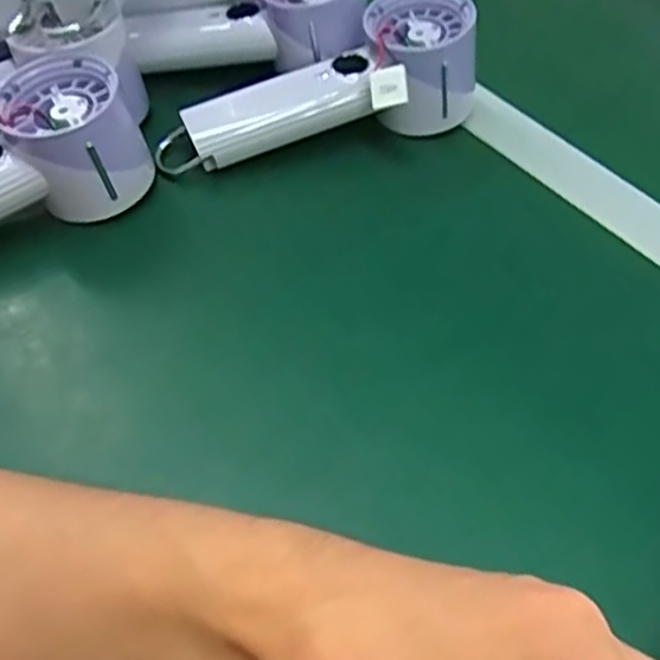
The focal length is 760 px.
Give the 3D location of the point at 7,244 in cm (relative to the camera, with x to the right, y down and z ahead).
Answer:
(-17.0, -4.5, 40.9)

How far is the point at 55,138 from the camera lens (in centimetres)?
36.7

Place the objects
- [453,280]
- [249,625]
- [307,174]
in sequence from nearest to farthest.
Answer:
[249,625] → [453,280] → [307,174]

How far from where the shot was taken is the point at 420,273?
38.4cm

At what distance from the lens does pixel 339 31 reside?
445mm

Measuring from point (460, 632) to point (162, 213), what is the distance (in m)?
0.29

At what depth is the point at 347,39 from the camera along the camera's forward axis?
1.471ft

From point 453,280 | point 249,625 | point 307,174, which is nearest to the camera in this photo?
point 249,625

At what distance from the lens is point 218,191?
0.42 metres

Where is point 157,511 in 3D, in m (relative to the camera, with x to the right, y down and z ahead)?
(-0.054, 0.057, 0.239)

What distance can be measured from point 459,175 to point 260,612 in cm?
29.5

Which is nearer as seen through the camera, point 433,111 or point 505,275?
point 505,275

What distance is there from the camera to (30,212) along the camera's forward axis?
40.4 centimetres

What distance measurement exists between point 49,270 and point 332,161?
0.16 meters

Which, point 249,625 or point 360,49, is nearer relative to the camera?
point 249,625

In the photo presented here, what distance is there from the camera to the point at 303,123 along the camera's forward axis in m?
0.43

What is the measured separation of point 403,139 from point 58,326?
0.22 meters

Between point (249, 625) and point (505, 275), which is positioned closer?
point (249, 625)

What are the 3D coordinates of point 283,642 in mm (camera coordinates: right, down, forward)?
(-12, 84, 203)

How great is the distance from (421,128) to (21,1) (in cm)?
22.1

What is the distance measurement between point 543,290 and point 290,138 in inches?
6.59

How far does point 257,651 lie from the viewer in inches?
8.17

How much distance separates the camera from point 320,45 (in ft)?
1.46
